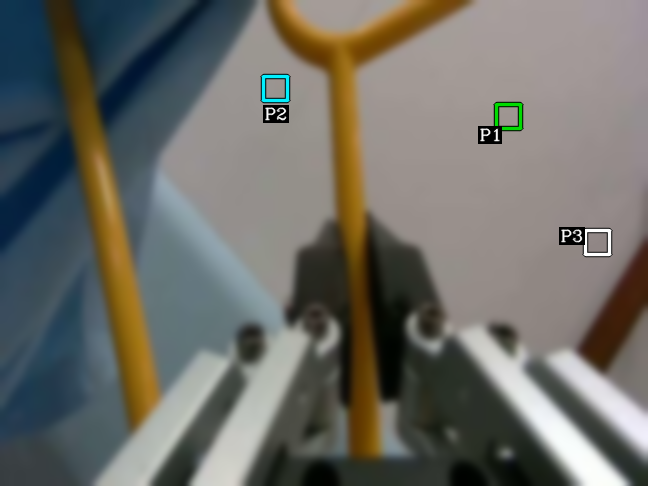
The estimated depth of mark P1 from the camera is 72.1 centimeters.
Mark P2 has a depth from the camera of 73.7 centimeters.
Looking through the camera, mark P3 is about 68.5 centimeters away.
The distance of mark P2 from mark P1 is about 51.9 centimeters.
